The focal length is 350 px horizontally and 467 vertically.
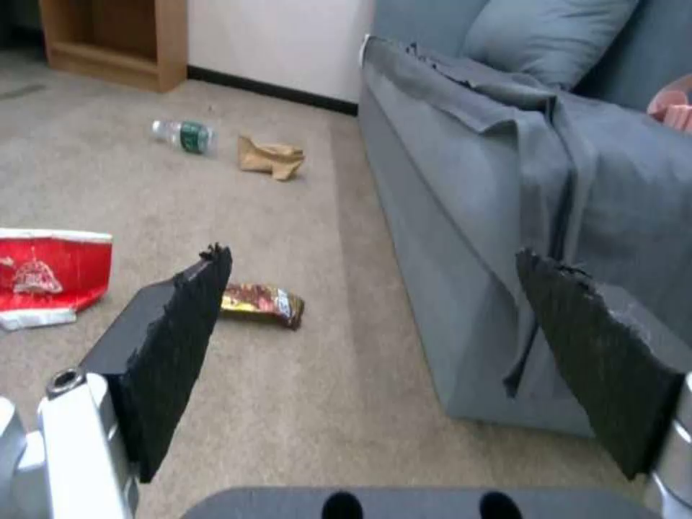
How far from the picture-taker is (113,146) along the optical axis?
914 millimetres

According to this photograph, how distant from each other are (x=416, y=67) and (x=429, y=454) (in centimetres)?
54.5

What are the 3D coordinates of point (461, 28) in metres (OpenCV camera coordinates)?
(0.482, -0.732, 1.457)

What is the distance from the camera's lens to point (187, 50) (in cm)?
159.2

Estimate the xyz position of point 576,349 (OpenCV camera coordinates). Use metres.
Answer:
(0.064, 0.019, 0.098)

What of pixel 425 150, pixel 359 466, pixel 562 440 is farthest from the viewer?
pixel 425 150

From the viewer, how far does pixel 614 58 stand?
103.1cm

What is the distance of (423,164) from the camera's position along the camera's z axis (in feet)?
1.941

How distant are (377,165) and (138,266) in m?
0.699

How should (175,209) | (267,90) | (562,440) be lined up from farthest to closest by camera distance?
(267,90) > (175,209) > (562,440)

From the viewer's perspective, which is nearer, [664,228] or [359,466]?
[664,228]

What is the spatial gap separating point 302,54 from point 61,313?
1.438 metres

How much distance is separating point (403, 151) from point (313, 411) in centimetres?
49.0

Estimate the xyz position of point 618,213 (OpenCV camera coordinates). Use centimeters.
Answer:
(24.3, -3.2, 31.0)

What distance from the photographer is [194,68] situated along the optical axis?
1.641 metres

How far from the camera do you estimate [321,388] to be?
474 mm

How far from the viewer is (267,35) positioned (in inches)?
63.52

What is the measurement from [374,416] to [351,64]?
58.94 inches

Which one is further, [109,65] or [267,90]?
[267,90]

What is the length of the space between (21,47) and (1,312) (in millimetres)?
1496

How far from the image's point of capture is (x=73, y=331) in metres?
0.455

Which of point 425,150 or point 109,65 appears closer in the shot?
point 425,150

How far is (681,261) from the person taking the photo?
330 mm
